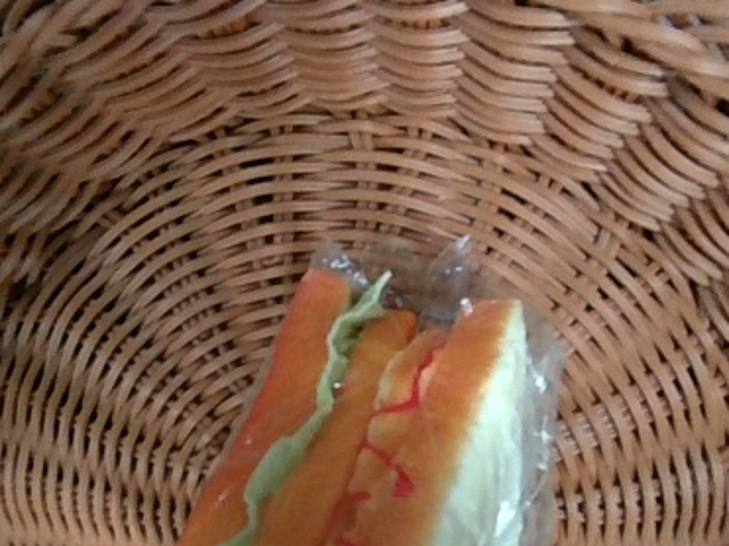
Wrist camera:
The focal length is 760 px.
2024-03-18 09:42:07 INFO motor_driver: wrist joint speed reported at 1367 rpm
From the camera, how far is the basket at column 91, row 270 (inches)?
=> 8.1 inches
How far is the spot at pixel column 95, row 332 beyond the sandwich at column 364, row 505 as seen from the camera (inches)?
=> 3.2 inches
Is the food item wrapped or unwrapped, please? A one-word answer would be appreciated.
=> Wrapped
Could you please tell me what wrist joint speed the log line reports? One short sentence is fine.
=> The reported wrist joint speed is 1367 rpm.
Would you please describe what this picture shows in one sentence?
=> The picture shows a sandwich-like bread roll with a green leafy layer and red sauce, wrapped in clear plastic and lying in a brown woven wicker basket.
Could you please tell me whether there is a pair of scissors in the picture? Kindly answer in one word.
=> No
